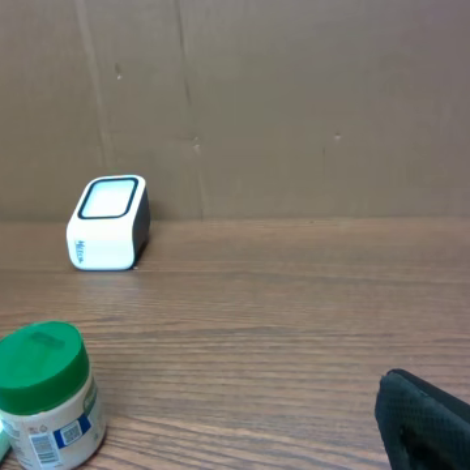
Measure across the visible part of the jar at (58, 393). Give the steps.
Real size ≈ 5.9 cm
Edge pixels: (0, 414), (92, 381)
Size in pixels = sqrt((92 - 0)^2 + (414 - 381)^2) = 98 px
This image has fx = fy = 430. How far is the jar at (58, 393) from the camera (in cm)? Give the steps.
Depth = focal length * real size / size in pixels = 430 * 5.9 / 98 = 25.9 cm
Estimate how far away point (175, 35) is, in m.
0.553
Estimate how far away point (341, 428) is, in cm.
29.1
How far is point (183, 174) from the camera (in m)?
0.635
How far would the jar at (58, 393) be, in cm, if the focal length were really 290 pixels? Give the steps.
Depth = focal length * real size / size in pixels = 290 * 5.9 / 98 = 17.5 cm
